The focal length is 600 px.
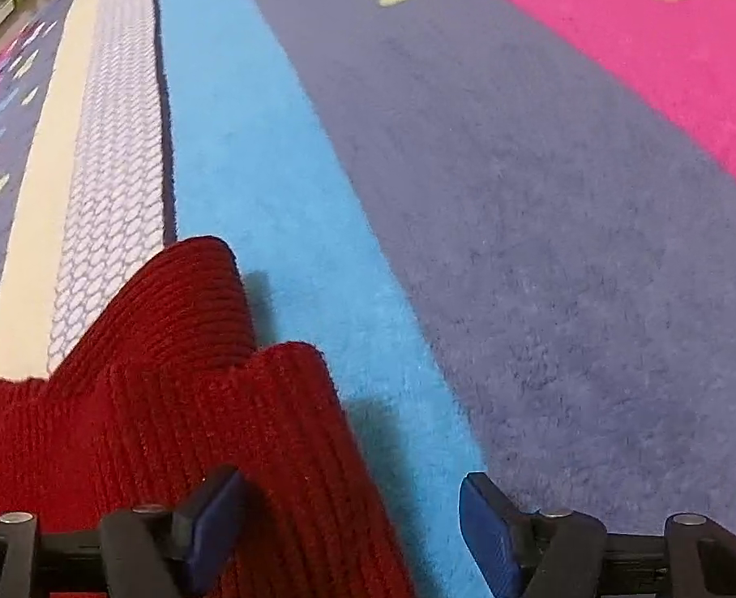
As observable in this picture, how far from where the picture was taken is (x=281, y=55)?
1.278 ft

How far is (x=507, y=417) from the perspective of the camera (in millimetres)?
183

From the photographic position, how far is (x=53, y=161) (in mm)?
535

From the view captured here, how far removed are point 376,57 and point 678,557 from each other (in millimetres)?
313

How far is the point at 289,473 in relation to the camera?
0.484 ft

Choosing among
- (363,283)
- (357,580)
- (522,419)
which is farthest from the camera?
(363,283)

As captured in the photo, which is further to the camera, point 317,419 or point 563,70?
point 563,70

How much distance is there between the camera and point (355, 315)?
0.234 meters

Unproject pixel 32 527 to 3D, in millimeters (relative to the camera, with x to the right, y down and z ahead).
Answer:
(-52, 35, 79)

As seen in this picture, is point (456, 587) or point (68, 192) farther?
point (68, 192)

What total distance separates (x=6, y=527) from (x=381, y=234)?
0.194 meters

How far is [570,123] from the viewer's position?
23.3 centimetres

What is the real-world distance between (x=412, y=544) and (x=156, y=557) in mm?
115

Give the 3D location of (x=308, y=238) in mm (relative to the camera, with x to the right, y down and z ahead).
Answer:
(-27, -27, 271)

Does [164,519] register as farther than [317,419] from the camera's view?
No

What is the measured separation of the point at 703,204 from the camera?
0.608 feet

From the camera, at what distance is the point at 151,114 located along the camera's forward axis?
0.452 m

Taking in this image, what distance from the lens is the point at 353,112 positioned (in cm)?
31.0

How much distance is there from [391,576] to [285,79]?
314 millimetres

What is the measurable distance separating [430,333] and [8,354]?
327 mm

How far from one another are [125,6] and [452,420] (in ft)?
2.590

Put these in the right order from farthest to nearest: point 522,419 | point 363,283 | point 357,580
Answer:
point 363,283 → point 522,419 → point 357,580

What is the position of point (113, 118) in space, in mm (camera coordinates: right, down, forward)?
(-226, -165, 497)
